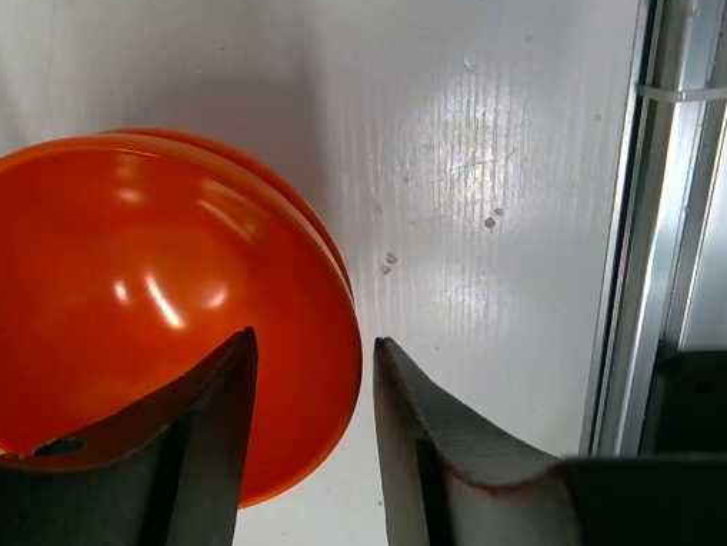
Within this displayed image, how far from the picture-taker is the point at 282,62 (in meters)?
0.187

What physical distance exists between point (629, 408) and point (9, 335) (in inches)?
9.30

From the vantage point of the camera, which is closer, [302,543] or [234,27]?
[234,27]

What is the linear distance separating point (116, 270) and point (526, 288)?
15.0cm

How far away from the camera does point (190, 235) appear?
177 mm

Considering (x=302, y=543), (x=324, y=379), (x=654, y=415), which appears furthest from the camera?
(x=302, y=543)

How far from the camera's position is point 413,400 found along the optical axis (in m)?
0.098

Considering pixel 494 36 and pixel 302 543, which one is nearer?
pixel 494 36

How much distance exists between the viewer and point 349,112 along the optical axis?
0.637ft

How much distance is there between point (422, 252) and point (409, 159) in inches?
1.40

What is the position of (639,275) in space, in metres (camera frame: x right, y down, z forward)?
(0.106, 0.001, 0.220)

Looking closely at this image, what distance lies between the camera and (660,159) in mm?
203

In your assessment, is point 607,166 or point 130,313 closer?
point 130,313

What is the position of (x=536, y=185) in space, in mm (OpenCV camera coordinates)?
(62, -32, 206)

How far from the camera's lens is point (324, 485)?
253 millimetres

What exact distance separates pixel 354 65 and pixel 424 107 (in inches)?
1.10

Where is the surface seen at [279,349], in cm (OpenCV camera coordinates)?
(-2.7, 2.4, 17.6)

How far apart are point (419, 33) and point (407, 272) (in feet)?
0.277

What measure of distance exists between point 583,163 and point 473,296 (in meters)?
0.063

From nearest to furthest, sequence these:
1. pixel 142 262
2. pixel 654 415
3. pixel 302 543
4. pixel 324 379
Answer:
pixel 324 379 < pixel 142 262 < pixel 654 415 < pixel 302 543

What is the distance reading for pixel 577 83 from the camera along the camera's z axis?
7.64 inches

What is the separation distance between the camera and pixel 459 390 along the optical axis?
23.7 centimetres

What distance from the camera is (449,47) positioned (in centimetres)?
18.8
